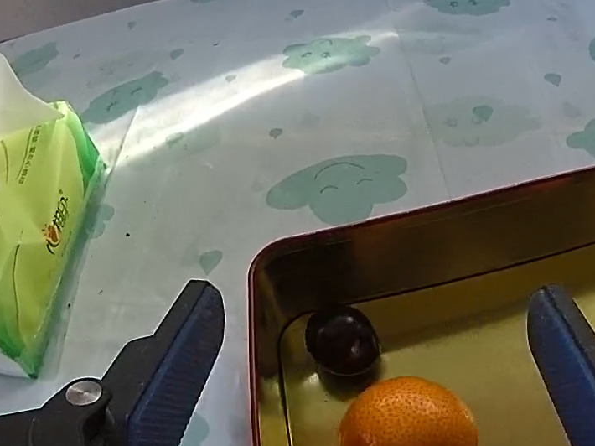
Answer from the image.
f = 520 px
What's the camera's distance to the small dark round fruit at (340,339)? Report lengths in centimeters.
16.7 centimeters from the camera.
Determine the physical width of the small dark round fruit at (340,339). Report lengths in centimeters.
Approximately 2.4 centimeters.
